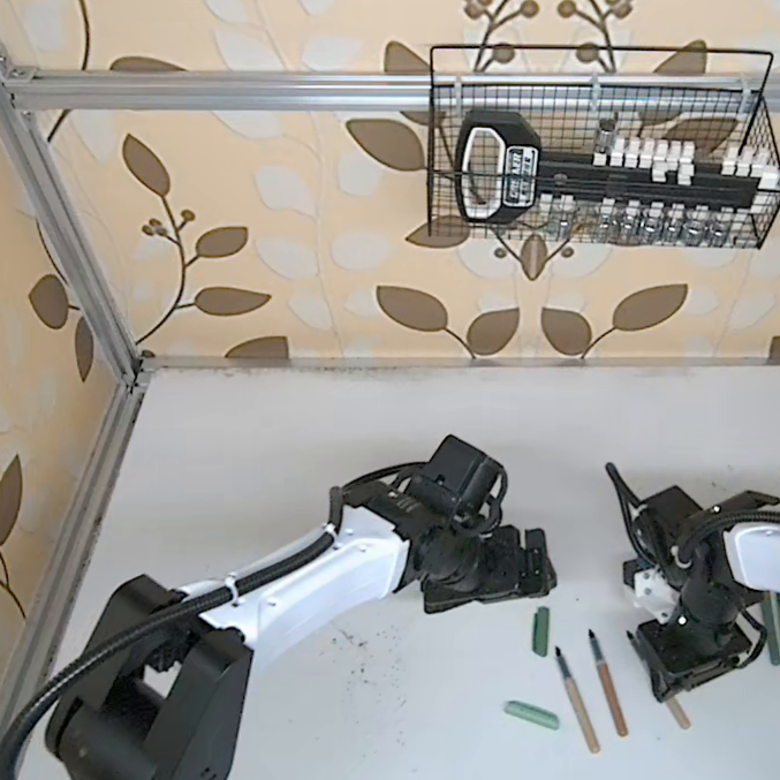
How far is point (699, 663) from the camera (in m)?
0.827
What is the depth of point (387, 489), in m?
0.687
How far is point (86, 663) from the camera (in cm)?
43.7
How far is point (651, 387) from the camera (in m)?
1.234
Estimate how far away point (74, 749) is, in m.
0.490
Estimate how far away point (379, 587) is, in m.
0.633
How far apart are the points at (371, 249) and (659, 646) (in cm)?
63.2
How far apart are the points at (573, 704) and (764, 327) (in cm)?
62.8
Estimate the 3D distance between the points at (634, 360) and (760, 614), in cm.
44.6
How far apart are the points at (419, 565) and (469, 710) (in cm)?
30.6
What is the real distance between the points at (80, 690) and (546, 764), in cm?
53.3
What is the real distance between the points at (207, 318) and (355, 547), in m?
0.737
